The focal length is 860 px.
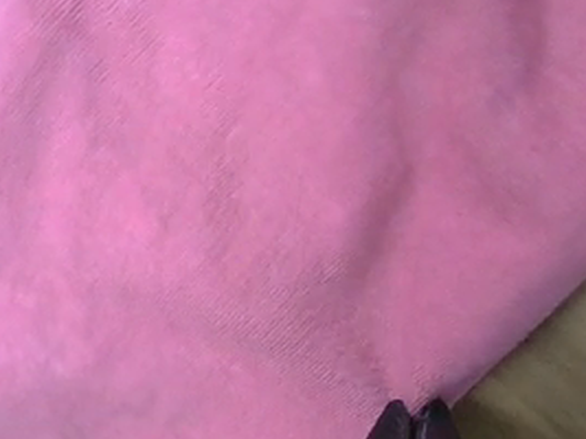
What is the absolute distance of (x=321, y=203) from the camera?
0.144m

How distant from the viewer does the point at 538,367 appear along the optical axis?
136 mm

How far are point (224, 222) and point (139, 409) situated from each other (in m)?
0.044

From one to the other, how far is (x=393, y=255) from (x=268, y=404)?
0.128 feet

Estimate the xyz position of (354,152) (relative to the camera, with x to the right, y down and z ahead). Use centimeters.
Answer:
(1.0, -1.1, 14.0)

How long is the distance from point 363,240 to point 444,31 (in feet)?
0.116

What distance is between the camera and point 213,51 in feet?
0.496

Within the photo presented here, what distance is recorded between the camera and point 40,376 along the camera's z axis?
0.176 meters

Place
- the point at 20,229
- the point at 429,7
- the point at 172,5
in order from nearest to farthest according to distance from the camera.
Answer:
1. the point at 429,7
2. the point at 172,5
3. the point at 20,229

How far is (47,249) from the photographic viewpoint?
0.172m

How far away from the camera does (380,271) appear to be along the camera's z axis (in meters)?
0.142

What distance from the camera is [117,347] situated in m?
0.168

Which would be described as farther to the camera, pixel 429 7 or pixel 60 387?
pixel 60 387

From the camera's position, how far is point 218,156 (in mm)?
153

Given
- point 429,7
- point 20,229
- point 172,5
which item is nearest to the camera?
point 429,7

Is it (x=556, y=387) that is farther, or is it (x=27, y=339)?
(x=27, y=339)

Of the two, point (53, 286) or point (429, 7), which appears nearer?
point (429, 7)

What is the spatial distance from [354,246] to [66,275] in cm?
5.9

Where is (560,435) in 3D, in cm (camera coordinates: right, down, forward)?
(4.4, 3.6, 13.6)

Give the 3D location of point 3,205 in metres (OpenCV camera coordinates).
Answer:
(-0.054, -0.002, 0.176)

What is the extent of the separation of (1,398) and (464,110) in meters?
0.111

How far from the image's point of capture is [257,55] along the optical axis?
5.79 inches

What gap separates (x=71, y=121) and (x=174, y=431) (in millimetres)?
60
